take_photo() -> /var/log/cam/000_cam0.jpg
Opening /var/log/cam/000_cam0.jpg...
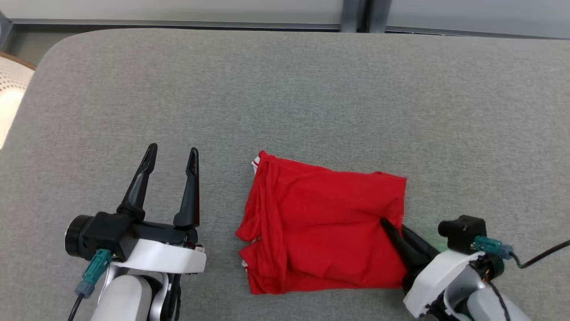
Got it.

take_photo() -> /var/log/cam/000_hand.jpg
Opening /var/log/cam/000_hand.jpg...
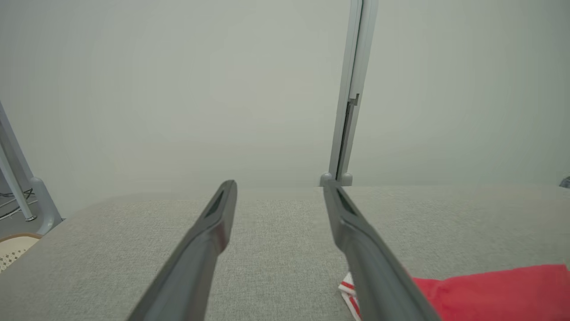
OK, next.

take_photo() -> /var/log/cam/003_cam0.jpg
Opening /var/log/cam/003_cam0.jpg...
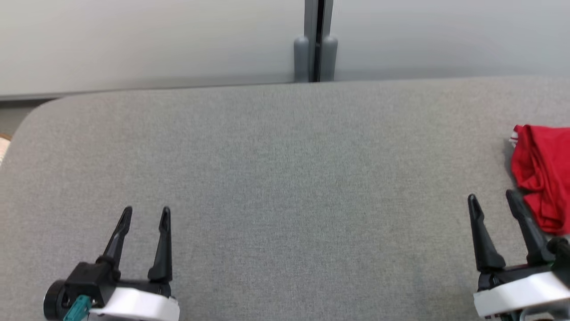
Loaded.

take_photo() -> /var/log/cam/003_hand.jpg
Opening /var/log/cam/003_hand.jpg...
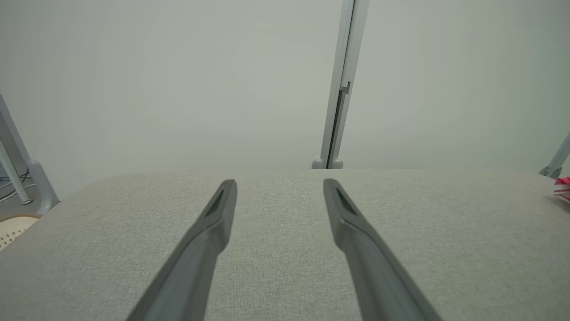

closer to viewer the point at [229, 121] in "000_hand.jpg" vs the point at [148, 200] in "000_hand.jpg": the point at [148, 200] in "000_hand.jpg"
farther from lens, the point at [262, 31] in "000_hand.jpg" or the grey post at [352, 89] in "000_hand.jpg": the grey post at [352, 89] in "000_hand.jpg"
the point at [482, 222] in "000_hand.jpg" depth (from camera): 32.6 cm
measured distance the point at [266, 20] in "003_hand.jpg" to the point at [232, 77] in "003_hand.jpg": 18.4 cm
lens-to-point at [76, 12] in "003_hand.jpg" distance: 53.1 cm
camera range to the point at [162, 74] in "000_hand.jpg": 59.9 cm
